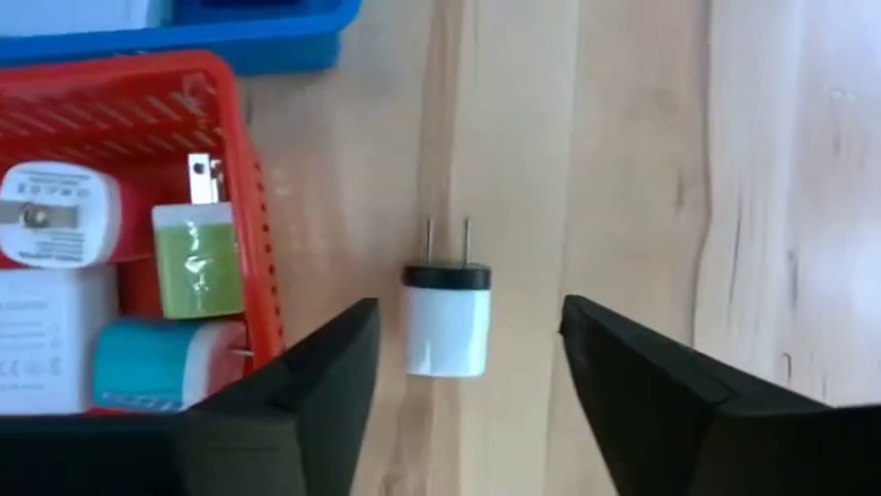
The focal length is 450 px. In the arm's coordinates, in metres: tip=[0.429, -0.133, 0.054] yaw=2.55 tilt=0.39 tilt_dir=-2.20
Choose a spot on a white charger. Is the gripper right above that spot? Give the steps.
White charger: pixel (448, 287)
Spot straight below the gripper: (471, 309)
Error right in the picture ≈ -0.008 m
Error up in the picture ≈ 0.007 m
Picture right, in the arm's axes = (cos(yaw), sin(yaw)) = (cos(2.55), sin(2.55)) = (-0.830, 0.558)
Picture up, in the arm's axes = (-sin(yaw), cos(yaw)) = (-0.558, -0.830)
Move = error right × picture right + error up × picture up = -0.008 × (-0.830, 0.558) + 0.007 × (-0.558, -0.830) = (0.003, -0.010) m
Goal = tip + move = (0.429, -0.133) + (0.003, -0.010) = (0.432, -0.143) m
Length of the move = √(0.003² + (-0.010)²) = 0.010 m
Lined up (within 0.02 m)? 0.010 < 0.02, so yes
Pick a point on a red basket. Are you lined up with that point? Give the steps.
Red basket: pixel (114, 115)
Spot straight below the gripper: (471, 309)
Error right in the picture ≈ -0.103 m
Error up in the picture ≈ 0.056 m
Picture right, in the arm's axes = (cos(yaw), sin(yaw)) = (cos(2.55), sin(2.55)) = (-0.830, 0.558)
Picture up, in the arm's axes = (-sin(yaw), cos(yaw)) = (-0.558, -0.830)
Move = error right × picture right + error up × picture up = -0.103 × (-0.830, 0.558) + 0.056 × (-0.558, -0.830) = (0.054, -0.104) m
Goal = tip + move = (0.429, -0.133) + (0.054, -0.104) = (0.483, -0.237) m
Length of the move = √(0.054² + (-0.104)²) = 0.117 m
Lined up (within 0.02 m)? 0.117 ≥ 0.02, so no
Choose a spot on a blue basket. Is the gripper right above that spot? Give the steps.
Blue basket: pixel (277, 40)
Spot straight below the gripper: (471, 309)
Error right in the picture ≈ -0.052 m
Error up in the picture ≈ 0.071 m
Picture right, in the arm's axes = (cos(yaw), sin(yaw)) = (cos(2.55), sin(2.55)) = (-0.830, 0.558)
Picture up, in the arm's axes = (-sin(yaw), cos(yaw)) = (-0.558, -0.830)
Move = error right × picture right + error up × picture up = -0.052 × (-0.830, 0.558) + 0.071 × (-0.558, -0.830) = (0.004, -0.088) m
Goal = tip + move = (0.429, -0.133) + (0.004, -0.088) = (0.433, -0.221) m
Length of the move = √(0.004² + (-0.088)²) = 0.088 m
Lined up (within 0.02 m)? 0.088 ≥ 0.02, so no
